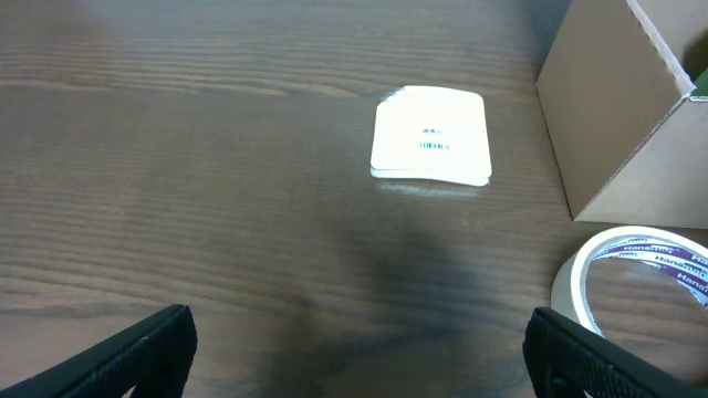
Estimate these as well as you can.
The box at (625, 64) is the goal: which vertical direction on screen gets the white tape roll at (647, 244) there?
up
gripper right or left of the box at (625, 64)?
left
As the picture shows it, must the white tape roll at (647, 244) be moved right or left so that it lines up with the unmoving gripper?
left
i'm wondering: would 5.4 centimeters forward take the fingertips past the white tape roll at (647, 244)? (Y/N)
N
